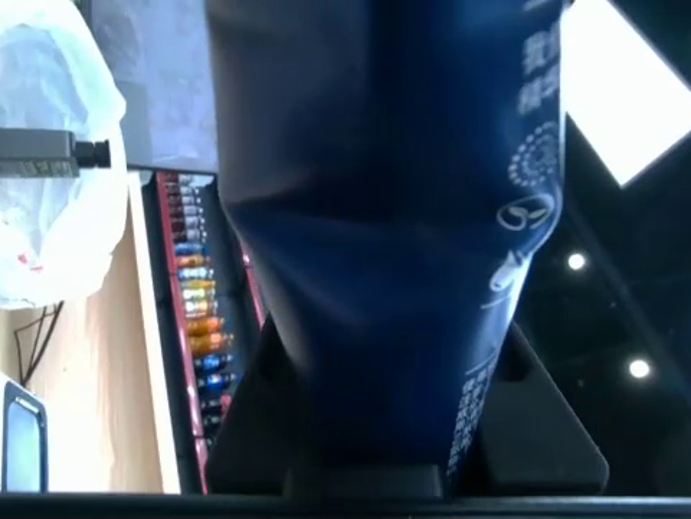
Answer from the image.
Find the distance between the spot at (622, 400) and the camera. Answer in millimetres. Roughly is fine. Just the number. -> 3100
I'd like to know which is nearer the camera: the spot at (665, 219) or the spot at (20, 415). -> spot at (20, 415)
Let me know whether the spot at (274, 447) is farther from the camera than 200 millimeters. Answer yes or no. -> No
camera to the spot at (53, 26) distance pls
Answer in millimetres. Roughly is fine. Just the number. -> 501
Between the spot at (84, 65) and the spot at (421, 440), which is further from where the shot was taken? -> spot at (84, 65)
